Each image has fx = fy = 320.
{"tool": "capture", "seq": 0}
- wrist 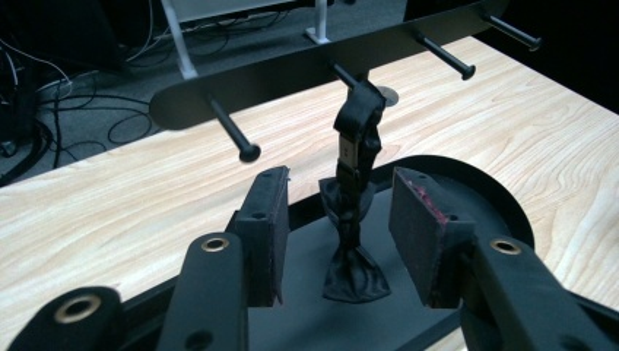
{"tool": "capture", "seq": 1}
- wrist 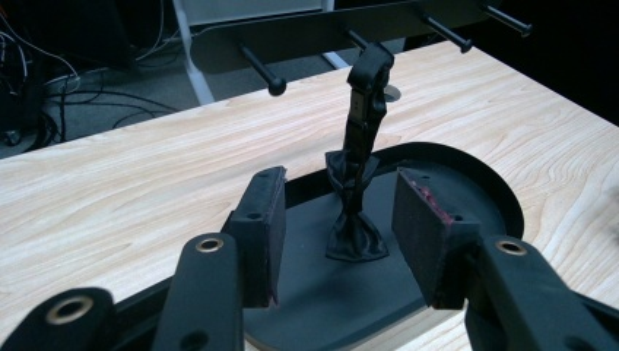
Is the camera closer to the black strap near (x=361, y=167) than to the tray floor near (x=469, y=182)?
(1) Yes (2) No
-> 1
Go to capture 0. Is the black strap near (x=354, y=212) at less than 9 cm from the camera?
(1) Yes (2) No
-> 2
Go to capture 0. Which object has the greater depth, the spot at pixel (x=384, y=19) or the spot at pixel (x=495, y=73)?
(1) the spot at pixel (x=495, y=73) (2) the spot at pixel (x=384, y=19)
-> 2
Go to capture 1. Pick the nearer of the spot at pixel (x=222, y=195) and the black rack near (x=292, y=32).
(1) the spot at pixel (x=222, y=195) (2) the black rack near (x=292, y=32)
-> 2
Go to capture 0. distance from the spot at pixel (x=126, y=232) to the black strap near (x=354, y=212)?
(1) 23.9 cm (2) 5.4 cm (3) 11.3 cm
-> 1
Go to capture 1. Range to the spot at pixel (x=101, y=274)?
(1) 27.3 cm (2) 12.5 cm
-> 1
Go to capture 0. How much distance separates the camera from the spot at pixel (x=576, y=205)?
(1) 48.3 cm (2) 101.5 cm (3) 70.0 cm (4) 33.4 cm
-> 4
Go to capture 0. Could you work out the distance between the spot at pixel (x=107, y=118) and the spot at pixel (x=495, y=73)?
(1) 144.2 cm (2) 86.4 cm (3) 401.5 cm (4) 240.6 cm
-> 1
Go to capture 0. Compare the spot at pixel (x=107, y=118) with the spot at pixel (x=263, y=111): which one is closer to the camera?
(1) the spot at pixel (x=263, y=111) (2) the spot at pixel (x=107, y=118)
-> 1
